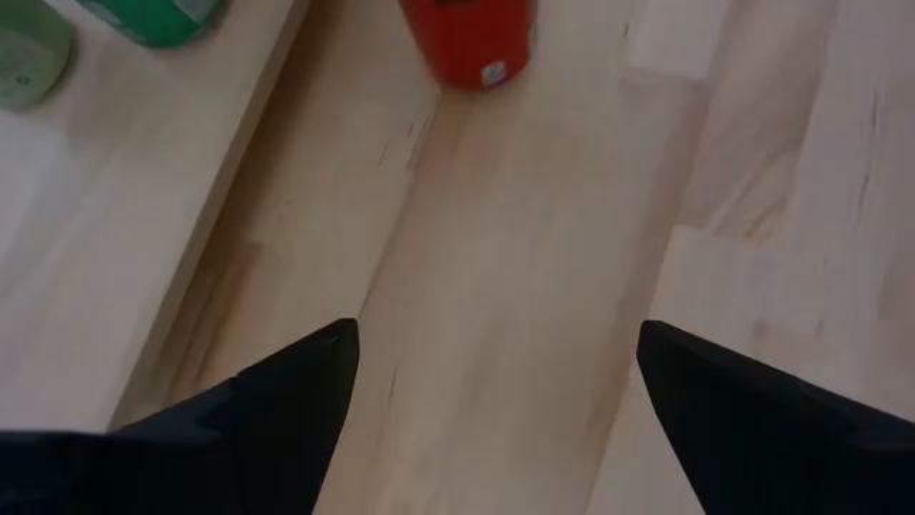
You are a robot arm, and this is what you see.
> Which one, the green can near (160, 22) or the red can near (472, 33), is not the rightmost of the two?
the green can
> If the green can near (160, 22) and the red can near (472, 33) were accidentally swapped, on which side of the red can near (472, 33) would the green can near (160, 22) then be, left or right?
right
